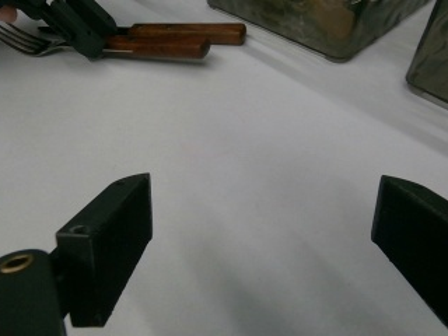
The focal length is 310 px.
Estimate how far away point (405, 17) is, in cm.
21.9
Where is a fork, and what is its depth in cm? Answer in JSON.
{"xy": [189, 46], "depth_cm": 21.0}
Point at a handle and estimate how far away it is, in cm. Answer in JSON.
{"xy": [223, 32], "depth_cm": 22.5}
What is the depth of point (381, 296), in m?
0.112
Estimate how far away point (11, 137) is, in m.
0.197
